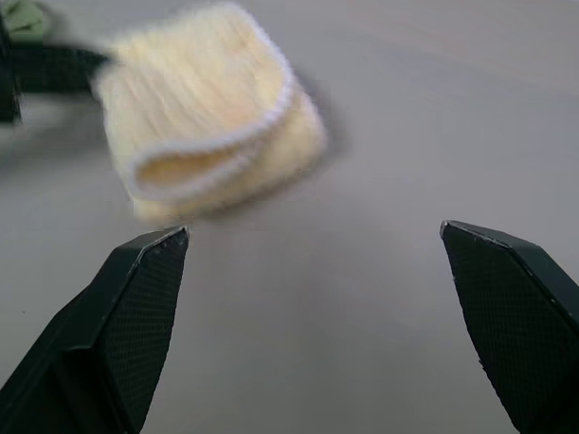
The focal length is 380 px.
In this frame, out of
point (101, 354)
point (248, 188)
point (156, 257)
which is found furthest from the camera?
point (248, 188)

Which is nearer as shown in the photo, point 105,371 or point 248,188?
point 105,371

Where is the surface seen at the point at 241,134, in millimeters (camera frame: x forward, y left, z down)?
(197, 26, -44)

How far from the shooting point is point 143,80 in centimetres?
22.8

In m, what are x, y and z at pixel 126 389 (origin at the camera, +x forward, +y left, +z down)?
(0.064, 0.028, 0.030)

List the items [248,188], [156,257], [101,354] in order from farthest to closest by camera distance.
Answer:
[248,188] → [156,257] → [101,354]

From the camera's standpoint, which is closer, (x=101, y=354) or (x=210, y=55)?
(x=101, y=354)

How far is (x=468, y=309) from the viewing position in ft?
0.295

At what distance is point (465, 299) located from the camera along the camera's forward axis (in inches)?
3.60

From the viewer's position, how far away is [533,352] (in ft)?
0.221

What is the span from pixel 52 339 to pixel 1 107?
22.7cm

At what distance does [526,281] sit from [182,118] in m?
0.182

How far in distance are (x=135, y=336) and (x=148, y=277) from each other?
0.012m

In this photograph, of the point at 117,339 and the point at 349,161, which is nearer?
the point at 117,339

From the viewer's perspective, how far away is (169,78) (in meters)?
0.228

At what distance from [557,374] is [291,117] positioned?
179mm

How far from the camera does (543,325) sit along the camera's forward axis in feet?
0.212

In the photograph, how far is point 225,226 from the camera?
0.196m

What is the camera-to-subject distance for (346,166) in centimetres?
22.4

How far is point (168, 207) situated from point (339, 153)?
107 millimetres

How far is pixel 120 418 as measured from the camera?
0.064 meters

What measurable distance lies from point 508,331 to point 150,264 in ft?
0.238

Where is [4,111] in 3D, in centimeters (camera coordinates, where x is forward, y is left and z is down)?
(21.9, 17.3, -6.4)
